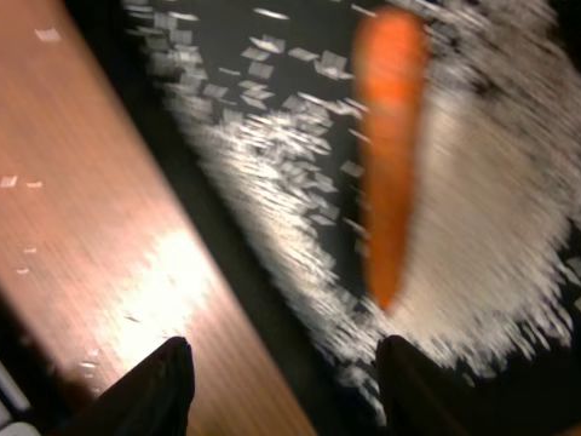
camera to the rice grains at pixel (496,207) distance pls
Approx. 18.2cm.

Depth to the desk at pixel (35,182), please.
Approx. 20.1cm.

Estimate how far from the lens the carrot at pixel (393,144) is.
Approx. 18.4cm.

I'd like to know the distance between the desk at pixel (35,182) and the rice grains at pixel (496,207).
Approx. 22.9cm.

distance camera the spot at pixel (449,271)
Approx. 18.8cm.

